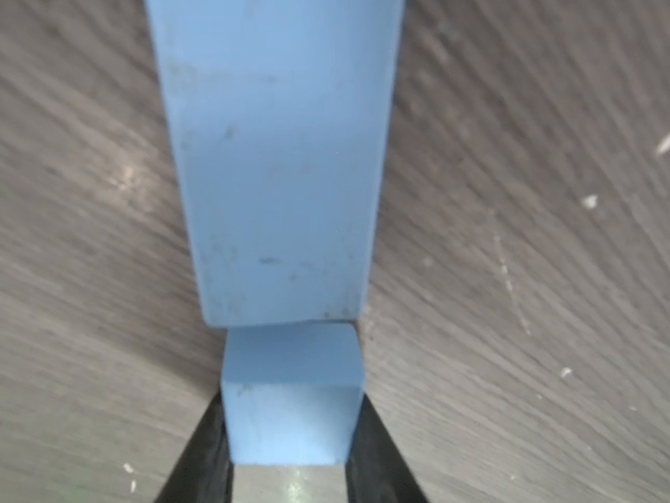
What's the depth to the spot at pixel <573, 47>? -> 0.061 meters
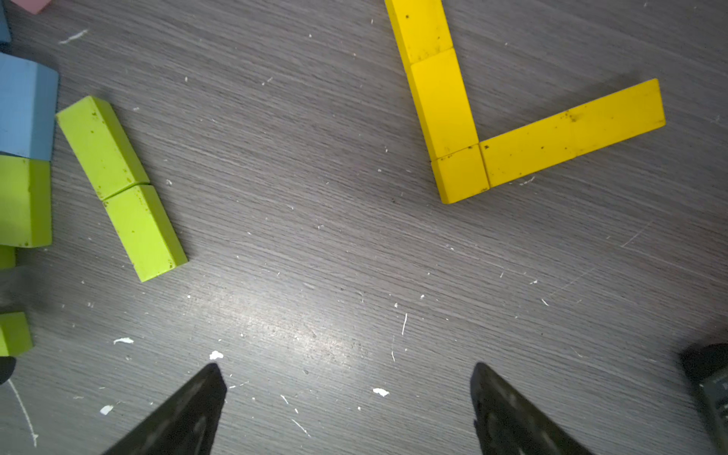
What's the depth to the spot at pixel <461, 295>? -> 0.196 meters
